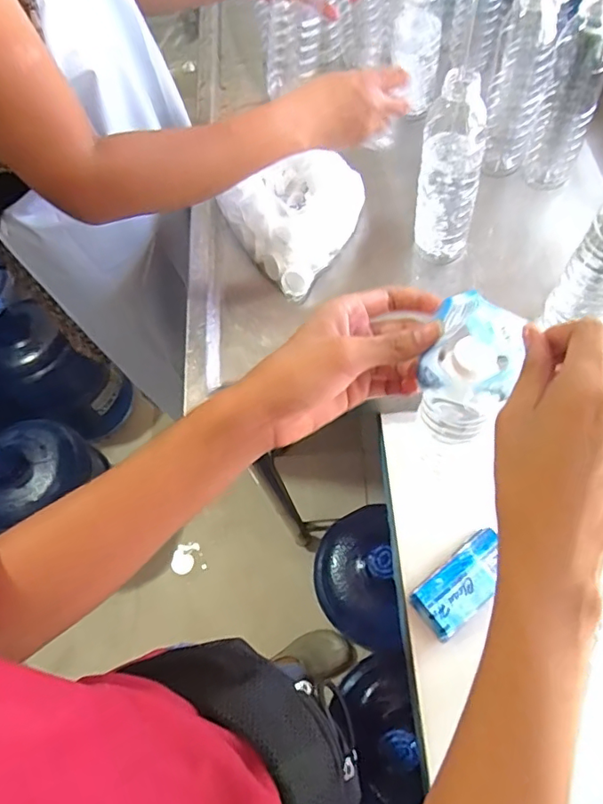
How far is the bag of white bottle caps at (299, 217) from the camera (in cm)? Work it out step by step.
Opposite edges: (251, 260), (350, 166)
Physical size ~ 16.6 cm
Apparent size = sqrt((350 - 251)**2 + (260 - 166)**2) = 137 px
Focal length ~ 530 px
Distance = focal length * physical size / apparent size = 530 * 16.6 / 137 = 64.2 cm
